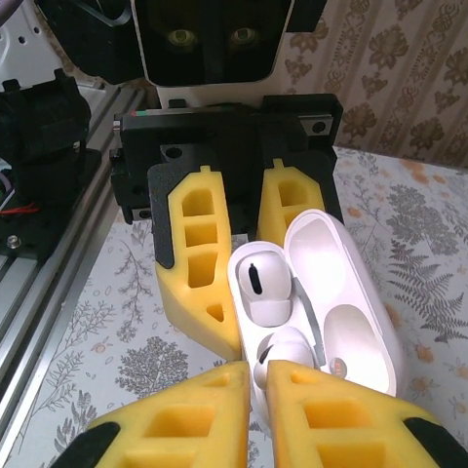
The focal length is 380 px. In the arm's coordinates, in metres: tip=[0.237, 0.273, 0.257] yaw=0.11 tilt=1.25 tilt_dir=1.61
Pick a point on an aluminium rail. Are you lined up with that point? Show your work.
Aluminium rail: at (10, 293)
Going straight down, the gripper lands: below the image
Offset right in the image ≈ -0.190 m
Offset up in the image ≈ 0.183 m
Image right, in the arm's axes = (cos(yaw), sin(yaw)) = (cos(0.11), sin(0.11)) = (0.994, 0.110)
Image up, in the arm's axes = (-sin(yaw), cos(yaw)) = (-0.110, 0.994)
Move = offset right × image right + offset up × image up = -0.190 × (0.994, 0.110) + 0.183 × (-0.110, 0.994) = (-0.209, 0.161) m
New position = tip + move = (0.237, 0.273) + (-0.209, 0.161) = (0.028, 0.434) m
Length of the move = √((-0.209)² + 0.161²) = 0.264 m
Lined up (within 0.02 m)? 0.264 ≥ 0.02, so no
